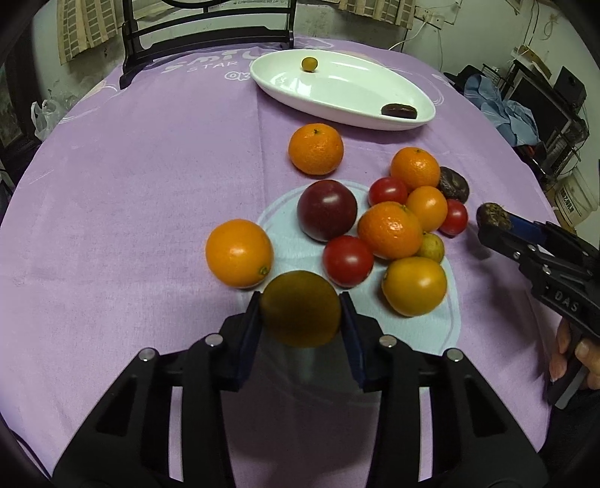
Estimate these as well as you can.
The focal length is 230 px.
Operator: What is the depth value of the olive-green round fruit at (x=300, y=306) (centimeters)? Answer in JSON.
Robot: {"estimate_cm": 9.6}
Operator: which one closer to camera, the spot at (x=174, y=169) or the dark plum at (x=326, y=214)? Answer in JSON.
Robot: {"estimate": "dark plum at (x=326, y=214)"}
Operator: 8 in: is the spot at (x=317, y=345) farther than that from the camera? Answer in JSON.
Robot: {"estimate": false}
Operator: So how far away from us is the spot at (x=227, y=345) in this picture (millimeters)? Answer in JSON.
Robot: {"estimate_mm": 75}
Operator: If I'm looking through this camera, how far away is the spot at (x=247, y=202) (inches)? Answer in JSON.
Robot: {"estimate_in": 6.4}
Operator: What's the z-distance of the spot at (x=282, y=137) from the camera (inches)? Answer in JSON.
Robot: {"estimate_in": 8.0}
